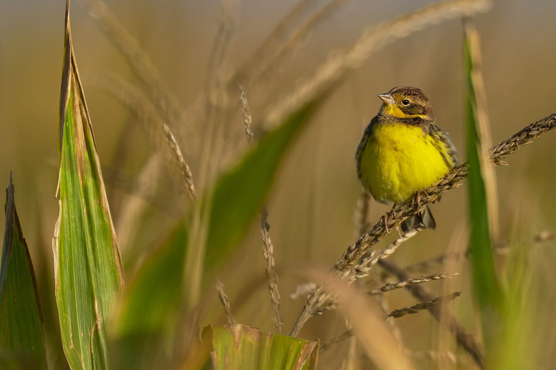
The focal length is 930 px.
Prompt: distance camera the tall grass blade located at (479, 203)
Answer in inches. Number only.
Response: 23

Prompt: How far is the dried grass stalk located at (271, 269) located from the tall grass blade located at (479, 203), in inches? Number only.
Response: 5

Prompt: What's the camera's distance to the dried grass stalk located at (271, 269), in inches? Number only.
Response: 23

